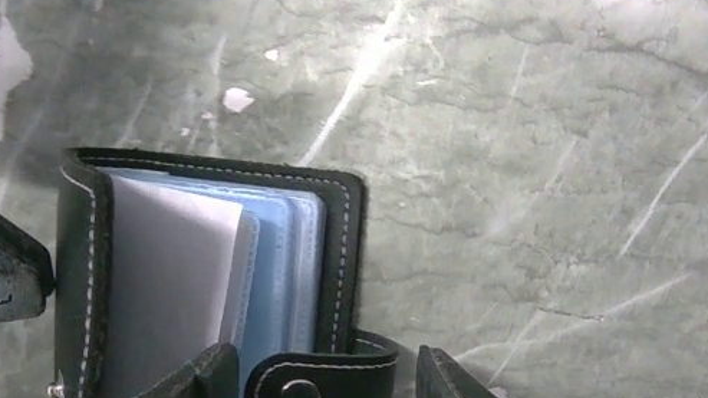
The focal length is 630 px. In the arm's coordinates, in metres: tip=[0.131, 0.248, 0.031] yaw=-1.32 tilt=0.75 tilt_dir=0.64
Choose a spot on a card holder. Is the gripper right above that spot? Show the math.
Card holder: at (319, 390)
Where the gripper would land: (326, 363)
Gap right in the image ≈ 0.001 m
Gap up in the image ≈ -0.003 m
Image right, in the arm's axes = (cos(yaw), sin(yaw)) = (cos(-1.32), sin(-1.32)) = (0.248, -0.969)
Image up, in the arm's axes = (-sin(yaw), cos(yaw)) = (0.969, 0.248)
Move = gap right × image right + gap up × image up = 0.001 × (0.248, -0.969) + (-0.003) × (0.969, 0.248) = (-0.003, -0.002) m
Goal = tip + move = (0.131, 0.248) + (-0.003, -0.002) = (0.128, 0.246) m
Distance to move = √((-0.003)² + (-0.002)²) = 0.004 m
Lined up (within 0.02 m)? 0.004 < 0.02, so yes
